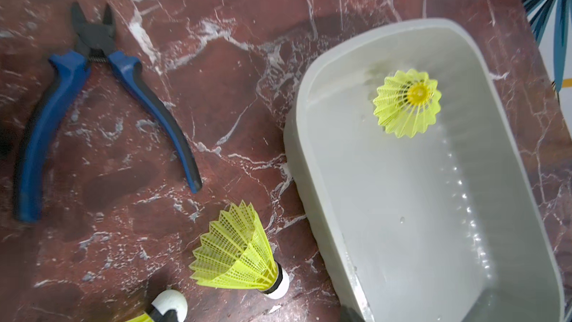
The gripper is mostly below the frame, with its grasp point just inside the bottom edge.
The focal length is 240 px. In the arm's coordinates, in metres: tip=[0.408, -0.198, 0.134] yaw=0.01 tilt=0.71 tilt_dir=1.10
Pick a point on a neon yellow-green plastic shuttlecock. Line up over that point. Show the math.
Neon yellow-green plastic shuttlecock: at (407, 100)
Where the gripper would land: (220, 278)
Gap right in the picture ≈ 0.209 m
Gap up in the picture ≈ 0.157 m
Picture right, in the arm's axes = (cos(yaw), sin(yaw)) = (cos(0.01), sin(0.01)) = (1.000, 0.010)
Picture up, in the arm's axes = (-sin(yaw), cos(yaw)) = (-0.010, 1.000)
Move = gap right * picture right + gap up * picture up = 0.209 * (1.000, 0.010) + 0.157 * (-0.010, 1.000) = (0.207, 0.159) m
Goal = tip + move = (0.408, -0.198) + (0.207, 0.159) = (0.615, -0.039) m
Distance to move = sqrt(0.207^2 + 0.159^2) = 0.261 m
Lined up already (within 0.02 m)? 0.261 >= 0.02, so no
